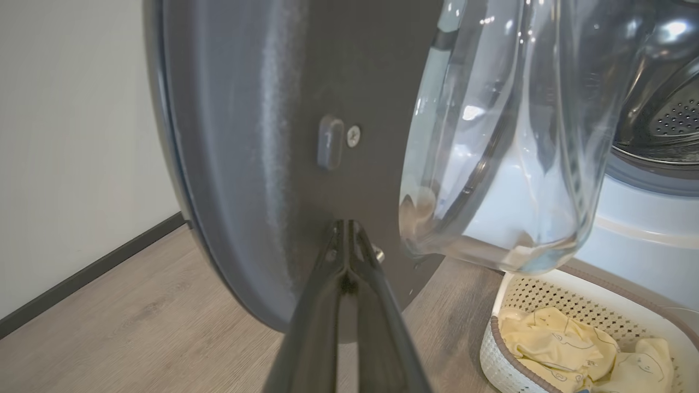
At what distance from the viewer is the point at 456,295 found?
0.605m

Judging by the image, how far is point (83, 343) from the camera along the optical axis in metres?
0.541

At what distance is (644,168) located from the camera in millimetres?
379

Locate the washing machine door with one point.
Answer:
(246, 137)

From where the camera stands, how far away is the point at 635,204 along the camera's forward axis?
0.400 metres

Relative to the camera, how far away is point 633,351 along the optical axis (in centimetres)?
42.3

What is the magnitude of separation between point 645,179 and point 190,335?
864 millimetres

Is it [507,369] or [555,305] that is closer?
[507,369]

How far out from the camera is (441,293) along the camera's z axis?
610 millimetres

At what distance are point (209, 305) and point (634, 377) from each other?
2.563 ft

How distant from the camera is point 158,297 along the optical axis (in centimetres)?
63.0

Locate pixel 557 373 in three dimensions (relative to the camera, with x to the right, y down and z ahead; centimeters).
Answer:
(33.7, 29.9, 41.5)

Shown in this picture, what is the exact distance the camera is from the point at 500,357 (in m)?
0.388

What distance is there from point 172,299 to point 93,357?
178 millimetres

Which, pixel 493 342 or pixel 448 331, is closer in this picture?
pixel 493 342

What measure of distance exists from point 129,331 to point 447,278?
0.728 m

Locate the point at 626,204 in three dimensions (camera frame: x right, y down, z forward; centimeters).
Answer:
(44.1, 2.5, 40.9)

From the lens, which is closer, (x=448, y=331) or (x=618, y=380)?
(x=618, y=380)
